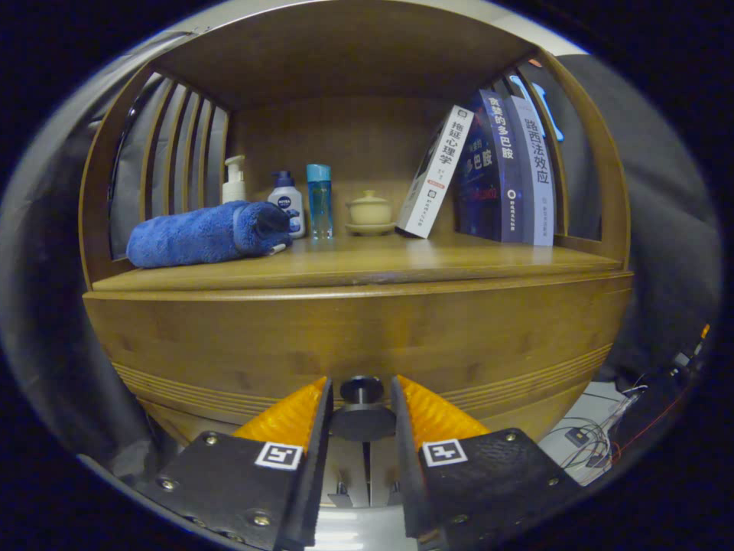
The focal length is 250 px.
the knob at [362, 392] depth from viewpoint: 4.8 in
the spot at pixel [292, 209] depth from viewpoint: 15.4 in
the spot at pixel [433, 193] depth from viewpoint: 12.0 in
